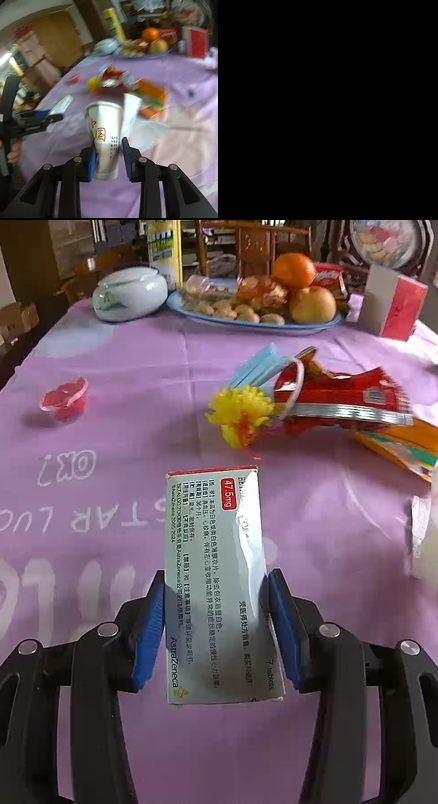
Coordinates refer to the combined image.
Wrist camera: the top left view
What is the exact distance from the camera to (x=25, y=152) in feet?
0.84

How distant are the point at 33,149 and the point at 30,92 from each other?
12.555ft

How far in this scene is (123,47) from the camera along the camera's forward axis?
533 mm

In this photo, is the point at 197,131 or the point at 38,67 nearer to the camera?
the point at 197,131

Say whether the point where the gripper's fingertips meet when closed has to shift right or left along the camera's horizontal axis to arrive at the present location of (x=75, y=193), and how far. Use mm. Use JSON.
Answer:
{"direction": "left", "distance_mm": 23}

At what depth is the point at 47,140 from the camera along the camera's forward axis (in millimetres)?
259

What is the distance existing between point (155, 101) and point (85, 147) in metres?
0.18

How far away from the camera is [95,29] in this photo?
1829mm

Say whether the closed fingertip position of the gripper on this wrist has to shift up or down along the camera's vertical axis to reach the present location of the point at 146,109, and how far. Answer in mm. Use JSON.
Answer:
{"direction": "up", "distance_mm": 42}

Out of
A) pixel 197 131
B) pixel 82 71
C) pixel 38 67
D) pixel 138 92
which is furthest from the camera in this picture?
pixel 38 67

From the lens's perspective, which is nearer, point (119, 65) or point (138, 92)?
point (138, 92)

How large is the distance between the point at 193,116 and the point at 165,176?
0.17 m

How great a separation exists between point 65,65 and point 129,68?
2.00 meters

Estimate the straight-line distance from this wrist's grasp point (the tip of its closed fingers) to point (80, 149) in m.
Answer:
0.11

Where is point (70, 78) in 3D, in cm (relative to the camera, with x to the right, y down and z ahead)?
(-17.8, -14.3, 43.6)

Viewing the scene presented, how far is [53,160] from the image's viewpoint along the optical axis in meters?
0.21

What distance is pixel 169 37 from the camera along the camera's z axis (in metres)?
0.34

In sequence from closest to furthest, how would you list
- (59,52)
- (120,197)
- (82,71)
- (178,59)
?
(120,197), (178,59), (82,71), (59,52)

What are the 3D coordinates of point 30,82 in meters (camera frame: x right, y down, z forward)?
(-0.840, -0.296, 0.836)

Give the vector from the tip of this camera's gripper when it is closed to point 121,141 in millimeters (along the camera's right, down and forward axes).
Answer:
(13, -4, -9)

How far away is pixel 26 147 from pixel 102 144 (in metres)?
0.36

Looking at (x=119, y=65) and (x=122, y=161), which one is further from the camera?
(x=119, y=65)

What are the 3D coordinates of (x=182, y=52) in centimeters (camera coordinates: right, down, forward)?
(35.0, -27.6, 34.8)

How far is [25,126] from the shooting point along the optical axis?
0.13 meters

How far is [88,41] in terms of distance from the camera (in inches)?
84.00

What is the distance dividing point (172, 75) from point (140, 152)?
250 millimetres

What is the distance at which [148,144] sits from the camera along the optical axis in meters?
0.17
